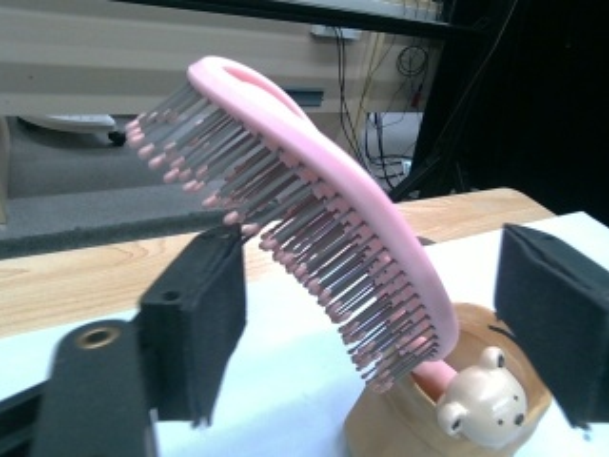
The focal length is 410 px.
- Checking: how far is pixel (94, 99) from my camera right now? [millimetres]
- around 1182 millimetres
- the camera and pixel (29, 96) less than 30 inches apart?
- no
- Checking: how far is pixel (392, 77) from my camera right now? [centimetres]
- around 155.1 centimetres
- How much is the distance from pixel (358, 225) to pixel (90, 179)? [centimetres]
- around 161.4 centimetres
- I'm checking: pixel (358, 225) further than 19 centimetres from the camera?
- no
